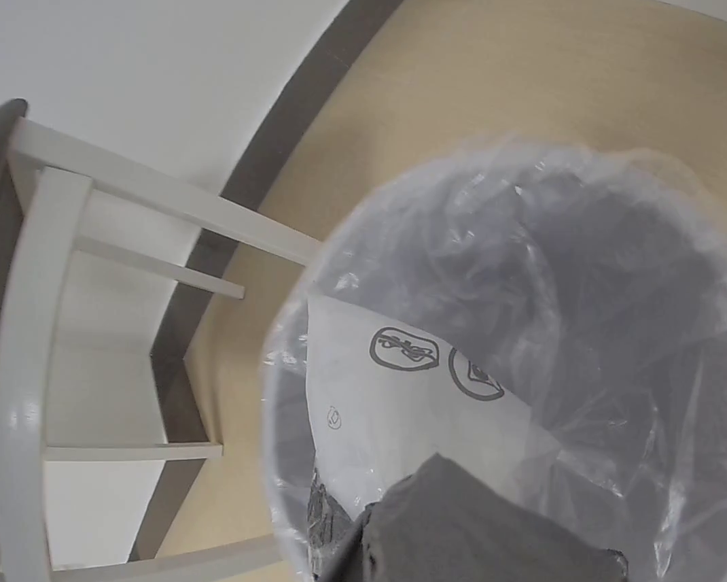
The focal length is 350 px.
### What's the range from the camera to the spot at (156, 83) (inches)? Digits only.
20.7

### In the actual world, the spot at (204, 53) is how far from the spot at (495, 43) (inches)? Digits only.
19.1

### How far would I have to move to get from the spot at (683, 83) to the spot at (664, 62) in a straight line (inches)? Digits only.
1.6

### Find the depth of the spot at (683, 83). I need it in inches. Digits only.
10.5

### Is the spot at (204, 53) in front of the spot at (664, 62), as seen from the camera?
No.

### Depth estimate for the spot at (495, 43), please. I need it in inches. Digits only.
17.9

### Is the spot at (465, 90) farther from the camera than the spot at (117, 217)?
No.

